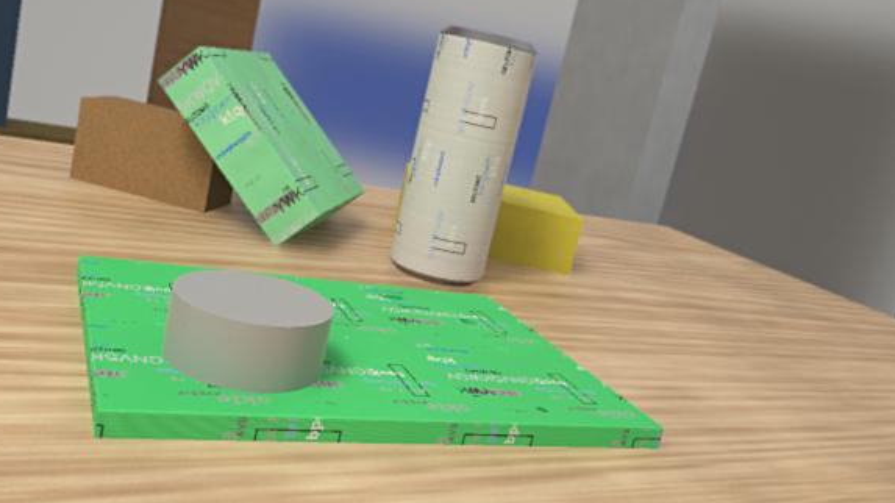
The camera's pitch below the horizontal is 12 deg.
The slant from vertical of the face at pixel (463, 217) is 0 deg.
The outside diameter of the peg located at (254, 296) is 5 cm.
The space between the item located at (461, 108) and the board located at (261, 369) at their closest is 3 cm.
